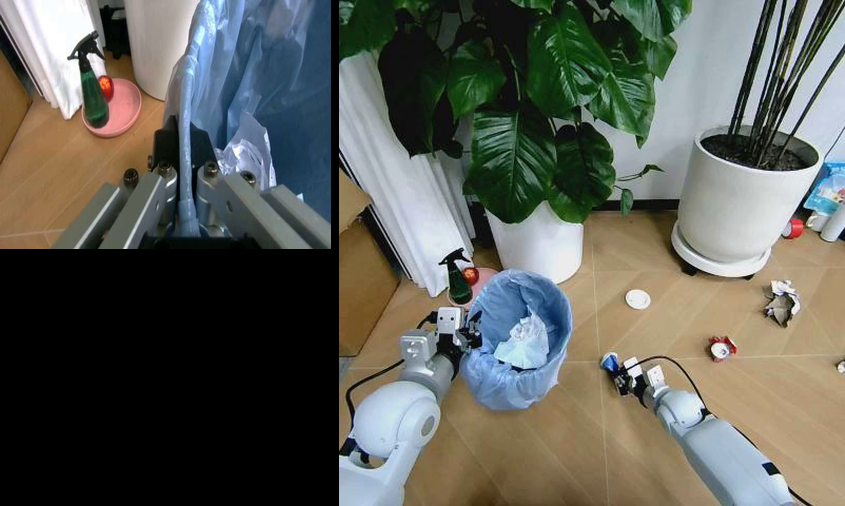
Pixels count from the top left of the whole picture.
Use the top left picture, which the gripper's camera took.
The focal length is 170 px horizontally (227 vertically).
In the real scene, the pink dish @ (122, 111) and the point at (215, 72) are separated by 18.2 in, point to point.
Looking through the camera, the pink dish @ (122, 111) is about 23.8 in away.
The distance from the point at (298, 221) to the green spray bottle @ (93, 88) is 20.7 in.
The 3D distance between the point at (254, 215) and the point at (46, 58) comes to 22.6 in.
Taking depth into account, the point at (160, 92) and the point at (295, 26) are 18.6 in apart.
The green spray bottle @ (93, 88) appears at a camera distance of 19.9 in.
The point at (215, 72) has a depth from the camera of 7.7 in.
